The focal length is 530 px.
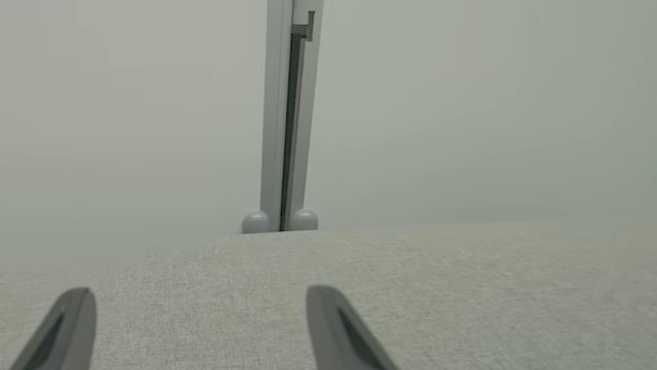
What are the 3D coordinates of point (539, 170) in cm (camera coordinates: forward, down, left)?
(89.4, -1.7, -31.3)

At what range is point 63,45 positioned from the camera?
626mm

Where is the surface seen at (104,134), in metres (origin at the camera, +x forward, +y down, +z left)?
(0.678, -0.071, 0.294)

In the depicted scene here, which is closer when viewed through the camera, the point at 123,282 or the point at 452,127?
the point at 123,282

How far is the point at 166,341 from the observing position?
10.78 inches

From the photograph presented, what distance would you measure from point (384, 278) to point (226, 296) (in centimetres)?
10.8

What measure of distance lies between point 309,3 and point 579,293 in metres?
0.49

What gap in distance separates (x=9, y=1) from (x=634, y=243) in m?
0.67

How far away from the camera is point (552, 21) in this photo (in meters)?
0.81

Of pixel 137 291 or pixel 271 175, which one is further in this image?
pixel 271 175

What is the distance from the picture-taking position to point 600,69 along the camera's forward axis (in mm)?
856

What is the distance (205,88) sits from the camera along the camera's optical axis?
70.1 cm

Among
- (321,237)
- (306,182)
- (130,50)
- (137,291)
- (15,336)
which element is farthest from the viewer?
(306,182)

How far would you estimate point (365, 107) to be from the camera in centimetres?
78.0

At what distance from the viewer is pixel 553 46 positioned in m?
0.82

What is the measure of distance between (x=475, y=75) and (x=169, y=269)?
58.1 cm

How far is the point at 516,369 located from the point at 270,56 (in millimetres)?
533

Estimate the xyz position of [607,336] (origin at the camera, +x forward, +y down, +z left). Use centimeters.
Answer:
(32.1, 8.6, -15.5)

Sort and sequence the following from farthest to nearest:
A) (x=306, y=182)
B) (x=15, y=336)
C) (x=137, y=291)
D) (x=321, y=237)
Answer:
(x=306, y=182) > (x=321, y=237) > (x=137, y=291) > (x=15, y=336)

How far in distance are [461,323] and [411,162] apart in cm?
52.6

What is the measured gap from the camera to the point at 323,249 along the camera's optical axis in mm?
405

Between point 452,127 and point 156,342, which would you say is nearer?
point 156,342

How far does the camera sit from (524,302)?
35.1cm
